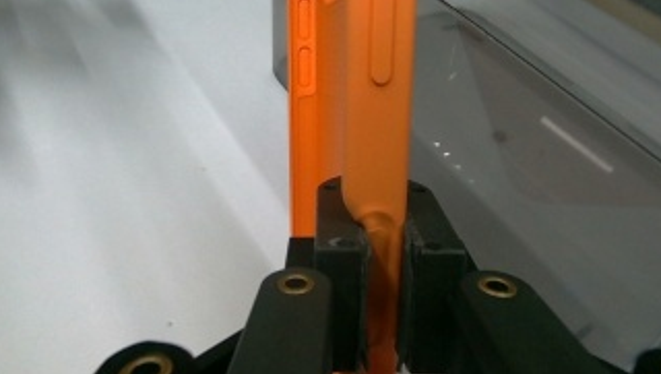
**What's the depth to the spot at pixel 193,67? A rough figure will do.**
~0.25 m

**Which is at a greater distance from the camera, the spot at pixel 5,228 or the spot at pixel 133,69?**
The spot at pixel 133,69

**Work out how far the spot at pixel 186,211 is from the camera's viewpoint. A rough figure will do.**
~0.19 m

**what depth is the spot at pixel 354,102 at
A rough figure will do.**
~0.07 m

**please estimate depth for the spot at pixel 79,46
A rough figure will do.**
~0.26 m

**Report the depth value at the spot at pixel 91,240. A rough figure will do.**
~0.18 m

